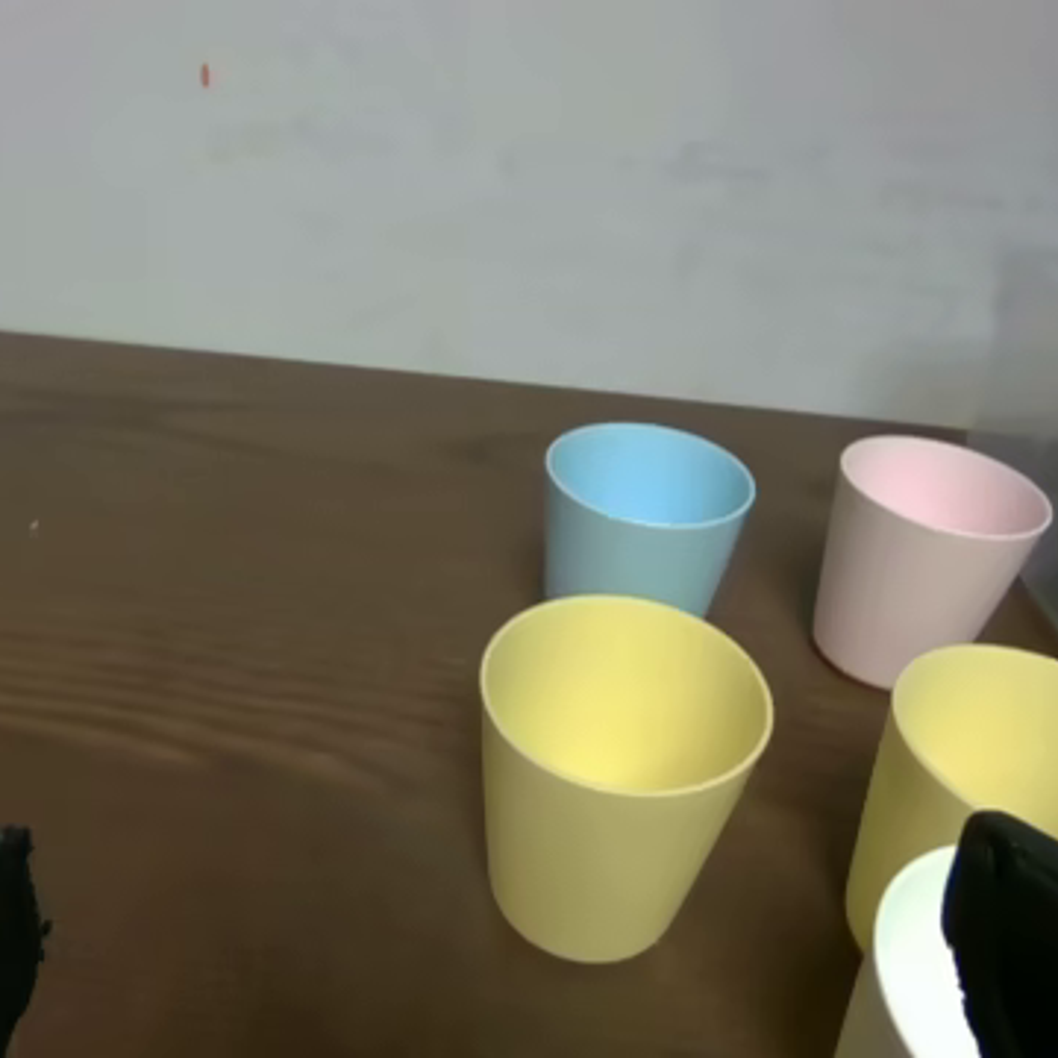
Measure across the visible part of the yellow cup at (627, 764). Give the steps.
True size ~ 10.0 cm
Endpoints: (627, 598), (627, 956)
Apparent size = 956 - 598 = 358 px
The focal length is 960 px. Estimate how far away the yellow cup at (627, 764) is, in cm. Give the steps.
Distance from the camera = focal length * true size / apparent size = 960 * 10.0 / 358 = 26.8 cm
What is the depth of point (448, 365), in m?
0.599
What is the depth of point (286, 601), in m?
0.401
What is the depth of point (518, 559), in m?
0.441
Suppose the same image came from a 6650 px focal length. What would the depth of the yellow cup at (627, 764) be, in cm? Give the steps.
Distance from the camera = focal length * true size / apparent size = 6650 * 10.0 / 358 = 185.8 cm
